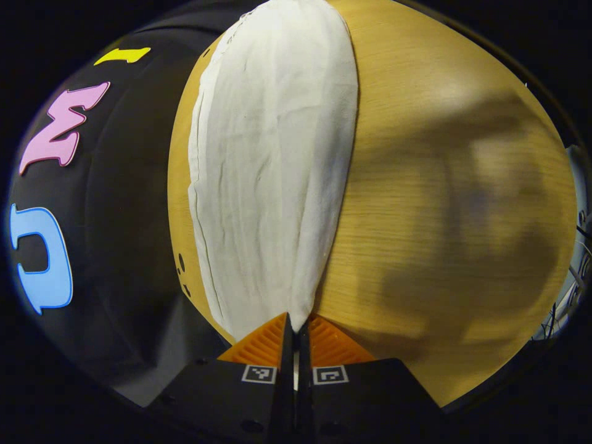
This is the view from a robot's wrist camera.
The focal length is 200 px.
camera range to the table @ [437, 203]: 7.1 cm
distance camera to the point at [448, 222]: 6.8 cm
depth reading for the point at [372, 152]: 8.9 cm
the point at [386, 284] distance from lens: 9.3 cm
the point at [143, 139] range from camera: 44.4 cm
